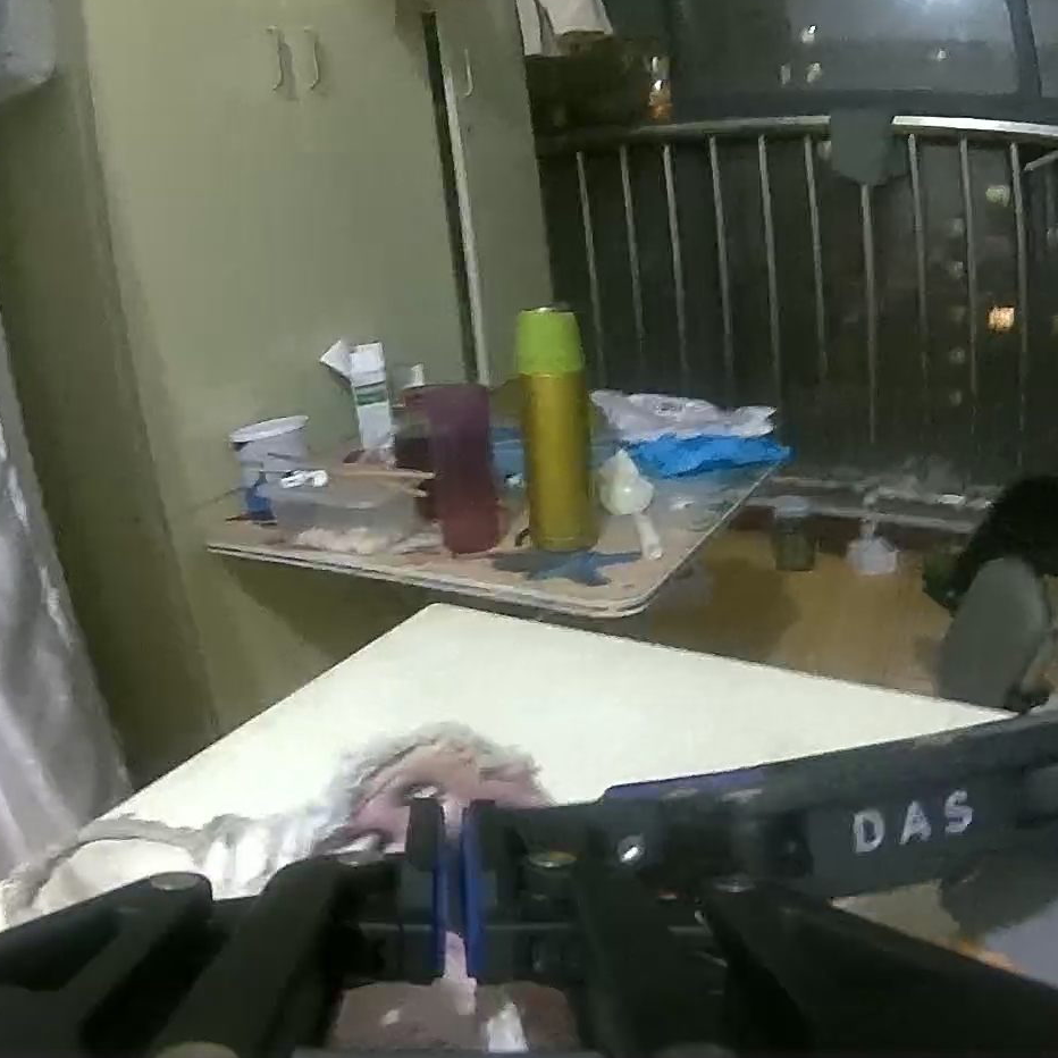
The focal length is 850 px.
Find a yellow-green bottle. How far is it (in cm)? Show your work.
Pixel: (551, 363)
Endpoints: (544, 308), (566, 551)
Apparent span = sqrt((566 - 544)^2 + (551 - 308)^2) = 244 px
True span: about 23.8 cm
Distance = focal length * true span / apparent span = 850 * 23.8 / 244 = 82.9 cm
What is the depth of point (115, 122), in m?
0.815
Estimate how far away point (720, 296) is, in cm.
183.3
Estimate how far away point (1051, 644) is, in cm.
78.0
